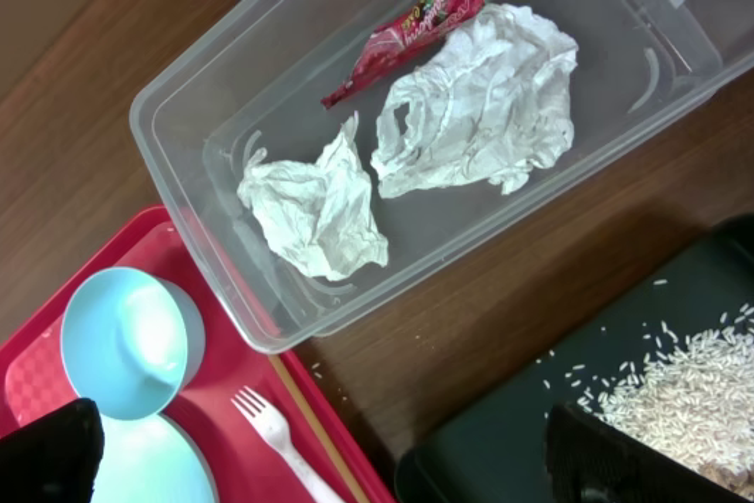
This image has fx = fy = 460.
Looking at this frame, how far are the fingertips from the red wrapper @ (441, 20)?
1. 19cm 2. 30cm

2

Should the TCP slide left or right to align with the small light blue dish @ (132, 323)?
1. left 2. right

1

Along the gripper's pointing direction, how far is the fingertip plane from the small light blue dish @ (132, 323)?
1. 26cm 2. 48cm

1

Is the fork @ (261, 413) less than 12cm away from the gripper tips or not?
1. Yes 2. No

2

